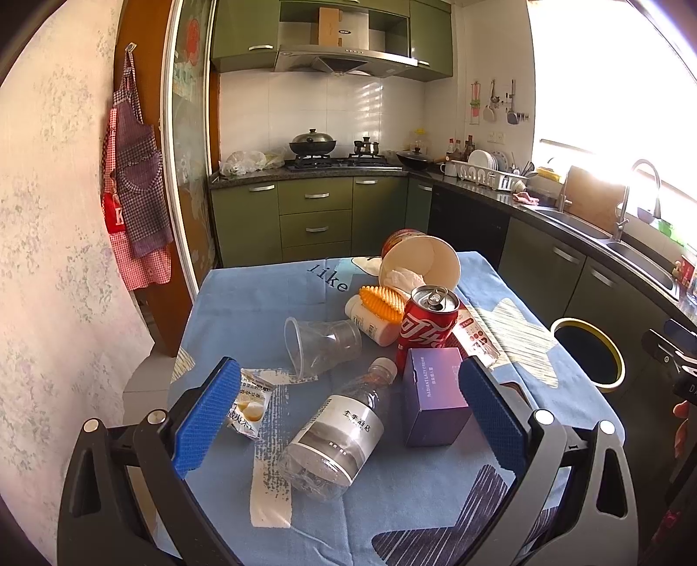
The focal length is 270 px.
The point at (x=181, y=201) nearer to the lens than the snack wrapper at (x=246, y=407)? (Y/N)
N.
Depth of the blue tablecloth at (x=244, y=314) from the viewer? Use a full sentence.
Relative to the camera, the blue tablecloth at (x=244, y=314) sits at a depth of 42.2cm.
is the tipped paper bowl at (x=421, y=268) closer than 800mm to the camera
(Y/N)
Y.
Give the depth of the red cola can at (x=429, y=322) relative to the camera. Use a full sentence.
From the viewpoint of this photo, the red cola can at (x=429, y=322) is 25.9cm away.
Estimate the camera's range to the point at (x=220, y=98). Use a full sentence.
In this image, the depth of the point at (x=220, y=98) is roughly 143.0cm.
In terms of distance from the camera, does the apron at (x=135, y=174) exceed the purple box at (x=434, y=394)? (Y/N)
Y.
